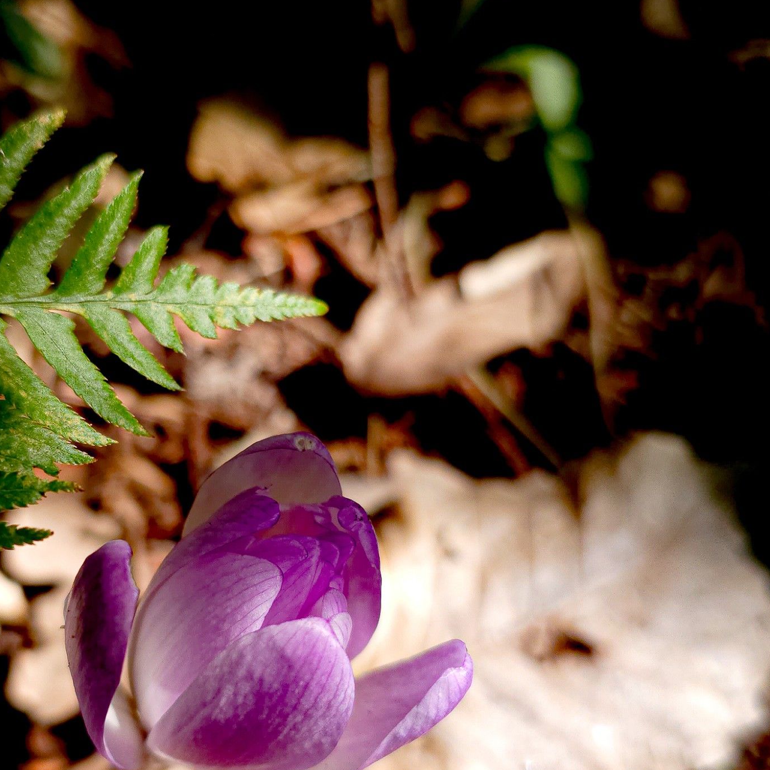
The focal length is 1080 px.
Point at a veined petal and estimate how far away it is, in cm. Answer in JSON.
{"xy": [102, 647], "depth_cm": 14.3}
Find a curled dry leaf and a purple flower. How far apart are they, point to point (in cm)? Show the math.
Curled dry leaf: at (561, 645), depth ≈ 21.3 cm
Purple flower: at (253, 633), depth ≈ 14.1 cm
Gap in the image plane ≈ 6.2 cm
Depth gap = 21.3 - 14.1 = 7.2 cm
Straight-line distance = sqrt(gap in the image plane^2 + depth gap^2) = sqrt(6.2^2 + 7.2^2) = 9.5 cm
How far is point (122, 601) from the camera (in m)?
0.144
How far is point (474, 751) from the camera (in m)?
0.205
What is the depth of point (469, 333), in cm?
23.6
